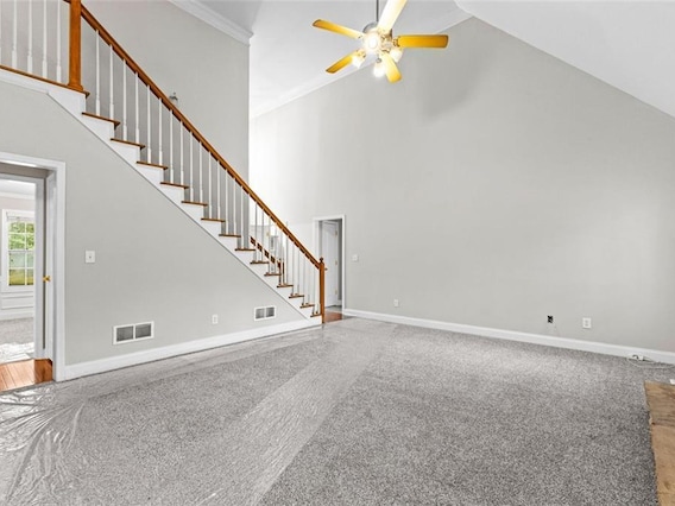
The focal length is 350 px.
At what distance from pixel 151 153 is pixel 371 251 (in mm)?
3742

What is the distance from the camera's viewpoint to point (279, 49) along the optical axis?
20.2ft

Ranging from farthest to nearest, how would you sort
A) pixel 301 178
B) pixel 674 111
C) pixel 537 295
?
1. pixel 301 178
2. pixel 537 295
3. pixel 674 111

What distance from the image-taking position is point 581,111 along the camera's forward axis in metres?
4.27

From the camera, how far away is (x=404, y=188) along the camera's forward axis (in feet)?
19.4

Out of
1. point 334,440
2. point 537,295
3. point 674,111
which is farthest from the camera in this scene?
point 537,295

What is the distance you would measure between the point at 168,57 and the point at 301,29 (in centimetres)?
208

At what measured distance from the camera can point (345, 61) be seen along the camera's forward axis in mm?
3840

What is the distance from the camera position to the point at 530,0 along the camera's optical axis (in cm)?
318

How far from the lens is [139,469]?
1906mm

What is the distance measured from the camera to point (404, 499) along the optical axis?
5.52ft

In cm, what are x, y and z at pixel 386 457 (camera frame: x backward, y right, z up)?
(-202, 28, -118)

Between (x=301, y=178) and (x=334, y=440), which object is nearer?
(x=334, y=440)

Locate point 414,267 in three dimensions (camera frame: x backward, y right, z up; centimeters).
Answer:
(-580, 126, -24)

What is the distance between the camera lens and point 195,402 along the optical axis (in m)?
2.80

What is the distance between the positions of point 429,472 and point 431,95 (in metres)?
5.28

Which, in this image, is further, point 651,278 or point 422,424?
point 651,278

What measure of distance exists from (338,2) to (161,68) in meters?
2.64

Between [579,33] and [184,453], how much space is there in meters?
4.69

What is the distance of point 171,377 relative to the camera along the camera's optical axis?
3.36m

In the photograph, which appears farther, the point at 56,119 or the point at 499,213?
the point at 499,213

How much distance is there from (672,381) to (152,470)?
14.3 ft

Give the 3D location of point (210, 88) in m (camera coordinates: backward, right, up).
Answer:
(-5.42, -1.95, 2.54)
